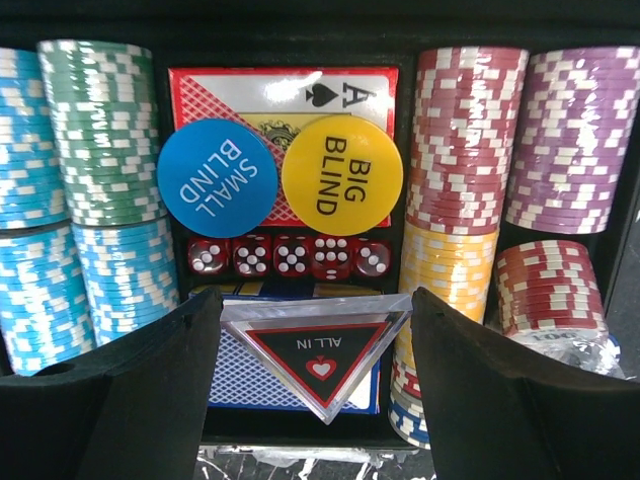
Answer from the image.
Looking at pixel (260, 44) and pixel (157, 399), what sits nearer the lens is pixel (157, 399).
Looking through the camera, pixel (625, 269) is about 0.211 m away.
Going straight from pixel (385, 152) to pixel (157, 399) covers 0.119 m.
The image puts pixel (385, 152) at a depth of 0.160 m.
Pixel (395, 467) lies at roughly 0.258 m from the camera.
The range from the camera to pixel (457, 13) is 0.136 m.
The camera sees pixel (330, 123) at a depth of 0.157 m.
